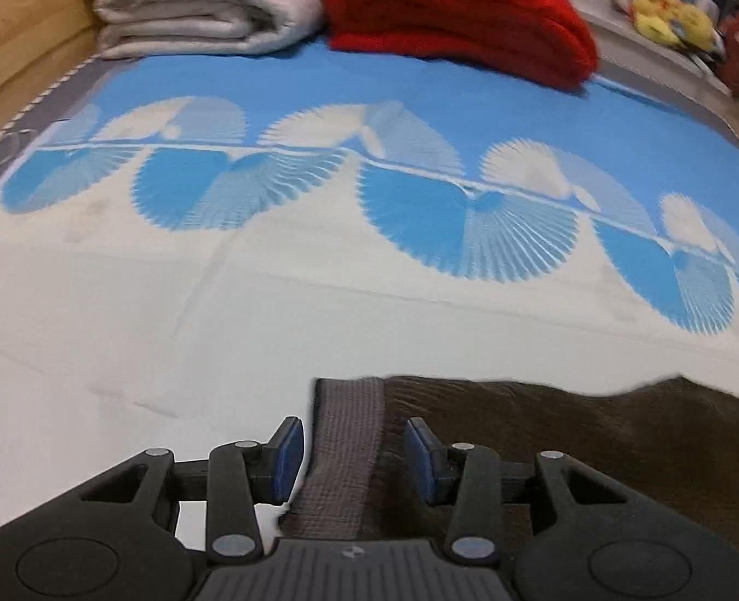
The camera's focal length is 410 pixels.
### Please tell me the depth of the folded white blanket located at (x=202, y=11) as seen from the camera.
About 0.662 meters.

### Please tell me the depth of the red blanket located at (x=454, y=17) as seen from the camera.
About 0.650 meters.

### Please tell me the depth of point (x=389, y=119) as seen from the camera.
About 0.567 meters.

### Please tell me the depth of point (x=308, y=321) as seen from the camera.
About 0.352 meters.

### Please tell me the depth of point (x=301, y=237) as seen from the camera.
About 0.411 meters.

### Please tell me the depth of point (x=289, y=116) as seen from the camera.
About 0.560 meters.

